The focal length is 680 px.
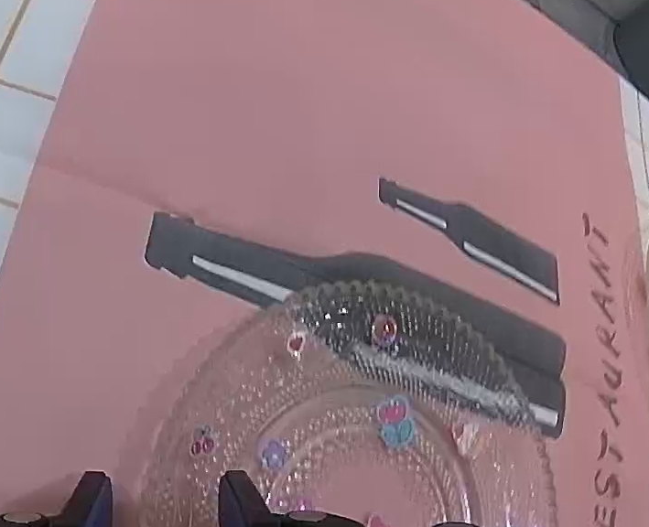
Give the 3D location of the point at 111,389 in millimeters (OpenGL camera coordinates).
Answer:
(-54, -32, -167)

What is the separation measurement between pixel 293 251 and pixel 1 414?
0.10 metres

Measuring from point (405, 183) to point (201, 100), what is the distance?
82 millimetres

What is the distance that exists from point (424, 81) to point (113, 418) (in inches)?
7.60

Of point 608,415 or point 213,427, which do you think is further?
point 608,415

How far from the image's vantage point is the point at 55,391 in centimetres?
15.9

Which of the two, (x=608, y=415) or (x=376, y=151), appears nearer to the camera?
(x=376, y=151)

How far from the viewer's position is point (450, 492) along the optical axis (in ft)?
0.71

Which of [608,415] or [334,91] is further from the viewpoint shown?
[608,415]

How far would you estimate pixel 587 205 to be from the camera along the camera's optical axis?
12.83 inches

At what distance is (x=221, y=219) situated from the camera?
0.668ft

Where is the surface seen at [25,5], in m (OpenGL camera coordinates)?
(-0.092, 0.086, -0.194)

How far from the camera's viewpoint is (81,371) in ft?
0.54

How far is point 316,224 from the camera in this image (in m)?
0.22

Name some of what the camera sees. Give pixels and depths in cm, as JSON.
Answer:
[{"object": "RESTAURANT lettering", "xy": [608, 397], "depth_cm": 28.3}]

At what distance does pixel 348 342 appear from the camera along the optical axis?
0.699 ft

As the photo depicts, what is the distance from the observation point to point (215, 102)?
0.22m

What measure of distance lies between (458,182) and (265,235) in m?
0.10
